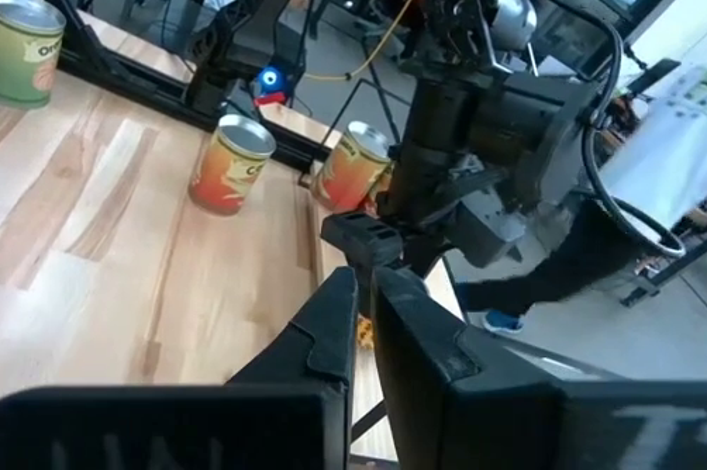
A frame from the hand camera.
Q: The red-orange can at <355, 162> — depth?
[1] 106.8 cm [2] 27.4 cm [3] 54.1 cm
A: [3]
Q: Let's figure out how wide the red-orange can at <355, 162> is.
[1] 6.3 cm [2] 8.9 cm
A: [1]
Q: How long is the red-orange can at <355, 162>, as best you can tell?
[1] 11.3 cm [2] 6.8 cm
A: [1]
